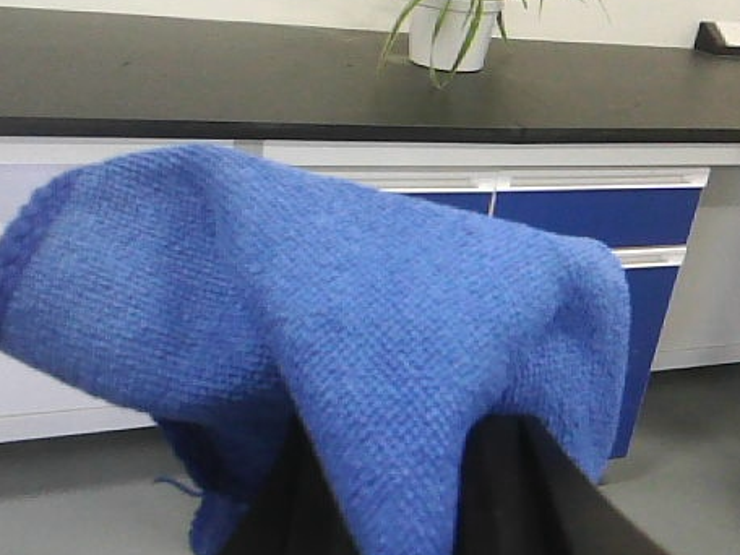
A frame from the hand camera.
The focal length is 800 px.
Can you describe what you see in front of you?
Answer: A crumpled blue cloth fills much of the view close to the camera, with dark, blurry shapes at the bottom edge that are probably my gripper. Behind it is a dark countertop over white and blue cabinets, standing on a grey floor. A potted plant sits on the counter.
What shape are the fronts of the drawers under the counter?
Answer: Rectangular
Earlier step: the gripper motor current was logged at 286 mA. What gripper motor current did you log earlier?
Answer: The gripper motor current was logged at 286 mA.
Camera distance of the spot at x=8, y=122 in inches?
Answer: 39.0 in.
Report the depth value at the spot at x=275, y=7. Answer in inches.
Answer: 68.8 in.
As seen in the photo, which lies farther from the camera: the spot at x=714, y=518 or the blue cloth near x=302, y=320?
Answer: The spot at x=714, y=518.
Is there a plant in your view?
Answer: Yes, there is a plant with long, thin green leaves.
